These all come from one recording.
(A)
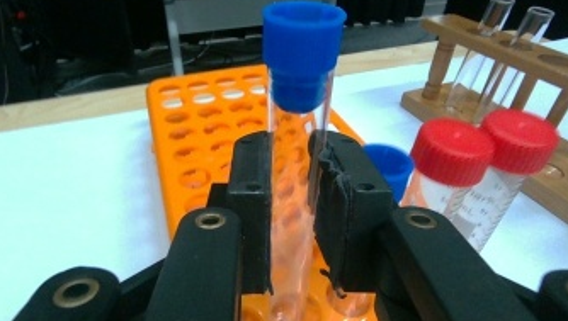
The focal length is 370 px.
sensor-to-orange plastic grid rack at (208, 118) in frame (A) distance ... 26.0 cm.
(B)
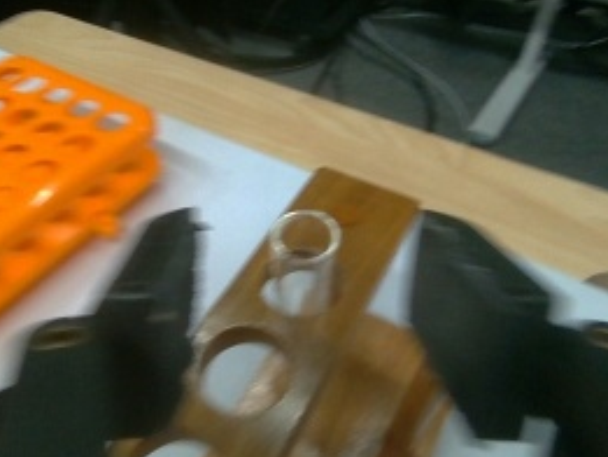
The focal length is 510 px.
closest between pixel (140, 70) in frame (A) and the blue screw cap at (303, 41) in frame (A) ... The blue screw cap at (303, 41) in frame (A).
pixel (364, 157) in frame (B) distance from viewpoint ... 33.9 cm.
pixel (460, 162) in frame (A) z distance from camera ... 10.4 cm.
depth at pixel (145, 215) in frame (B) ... 26.9 cm.
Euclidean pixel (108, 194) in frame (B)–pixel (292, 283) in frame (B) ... 16.6 cm.
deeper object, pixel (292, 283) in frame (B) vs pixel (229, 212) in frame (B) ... Pixel (229, 212) in frame (B).
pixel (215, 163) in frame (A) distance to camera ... 21.1 cm.
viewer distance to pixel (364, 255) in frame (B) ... 14.5 cm.
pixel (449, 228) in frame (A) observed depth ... 7.1 cm.
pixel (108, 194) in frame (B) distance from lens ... 25.1 cm.
